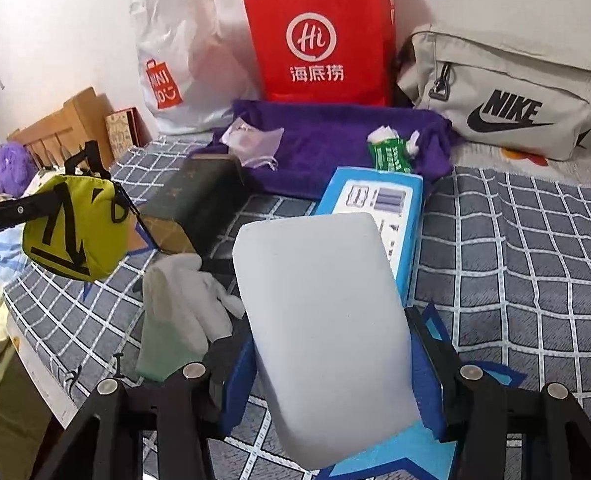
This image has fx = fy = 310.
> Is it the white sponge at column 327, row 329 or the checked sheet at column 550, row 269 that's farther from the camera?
The checked sheet lies farther out.
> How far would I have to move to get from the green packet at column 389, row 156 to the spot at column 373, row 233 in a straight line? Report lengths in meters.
0.283 meters
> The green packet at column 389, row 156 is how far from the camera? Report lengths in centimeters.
Estimated at 36.5 centimeters.
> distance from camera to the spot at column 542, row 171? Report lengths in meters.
Estimated at 0.331 meters.
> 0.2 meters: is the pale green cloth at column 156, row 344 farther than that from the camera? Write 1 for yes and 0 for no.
1
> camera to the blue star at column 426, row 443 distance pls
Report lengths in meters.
Around 0.162 meters.
